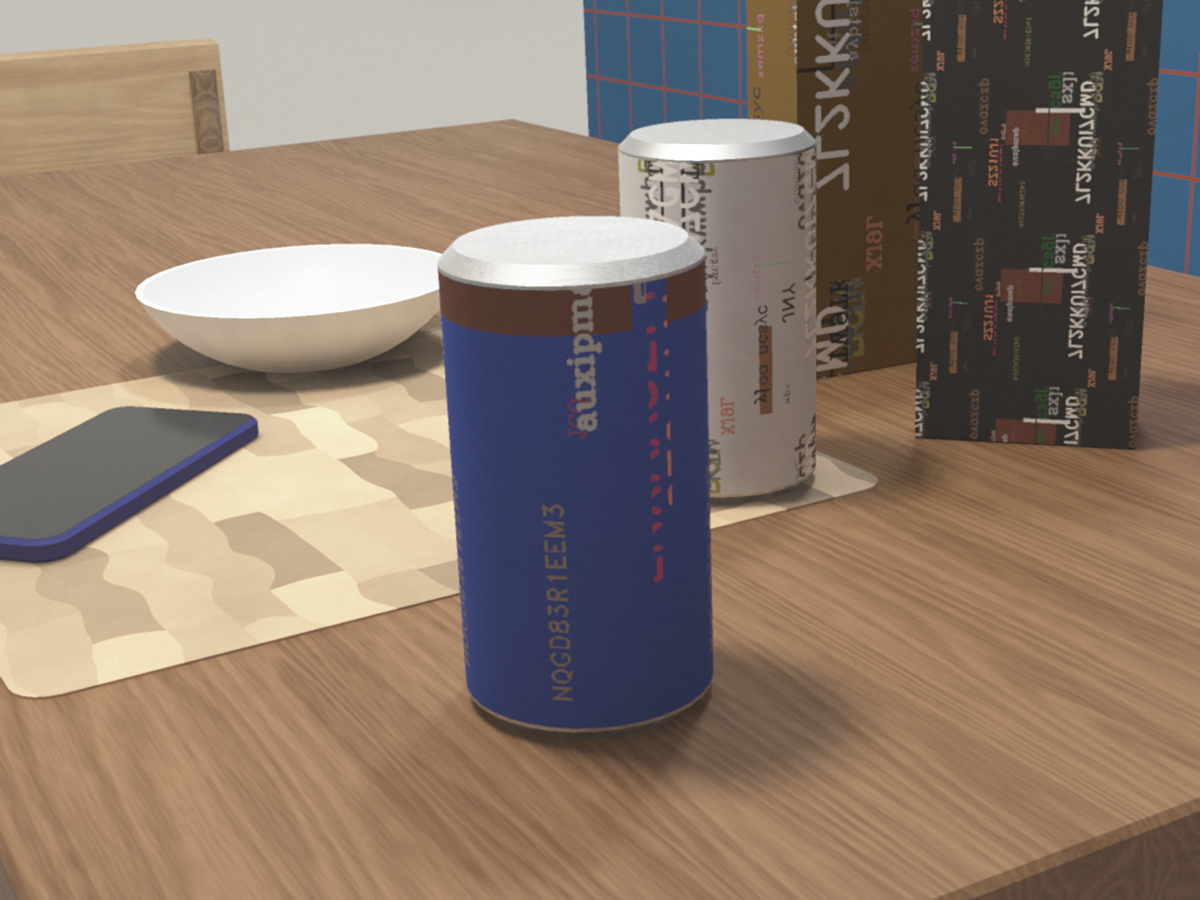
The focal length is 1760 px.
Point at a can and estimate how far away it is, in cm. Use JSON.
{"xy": [749, 284], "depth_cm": 57.1}
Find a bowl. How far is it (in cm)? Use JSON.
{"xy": [296, 293], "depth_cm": 85.6}
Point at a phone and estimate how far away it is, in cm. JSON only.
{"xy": [107, 475], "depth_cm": 62.7}
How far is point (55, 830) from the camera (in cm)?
41.1
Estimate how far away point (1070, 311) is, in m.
0.628
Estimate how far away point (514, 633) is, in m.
0.436
